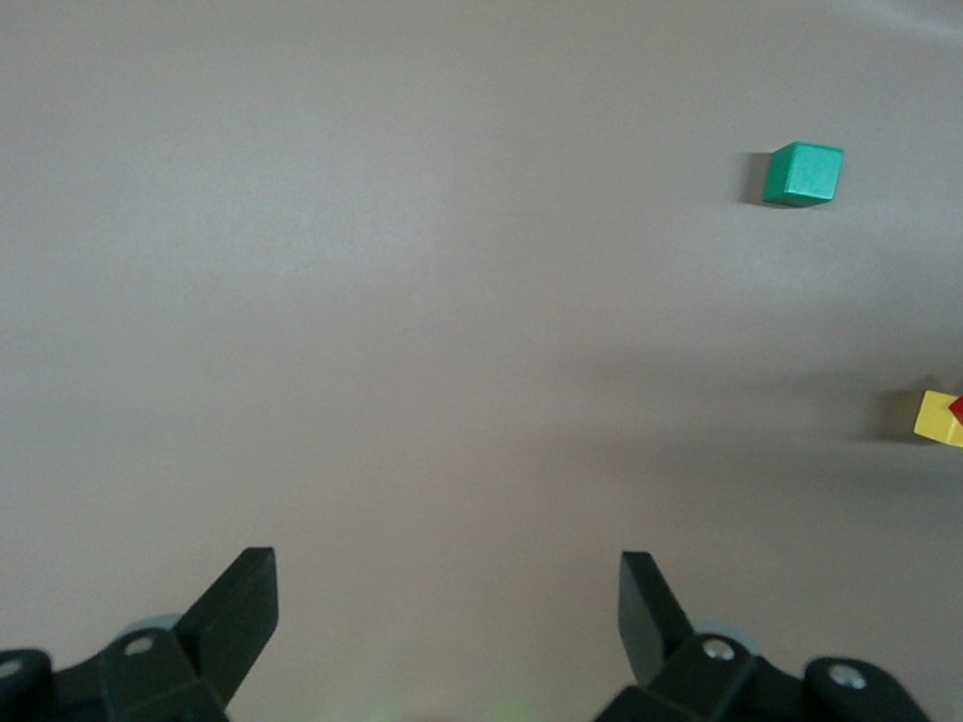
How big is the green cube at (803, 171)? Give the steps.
Real span ≈ 6.2 cm
Opposite edges: (798, 207), (808, 143)
Span in pixels = √((808 - 798)² + (207 - 143)²) = 65 px
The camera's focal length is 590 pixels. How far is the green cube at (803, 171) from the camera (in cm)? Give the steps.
Distance = focal length · real span / span in pixels = 590 · 6.2 / 65 = 56.3 cm
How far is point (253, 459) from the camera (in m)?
0.66
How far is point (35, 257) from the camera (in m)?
0.63
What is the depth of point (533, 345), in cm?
63.4
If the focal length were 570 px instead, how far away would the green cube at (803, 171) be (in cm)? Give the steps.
Distance = focal length · real span / span in pixels = 570 · 6.2 / 65 = 54.4 cm
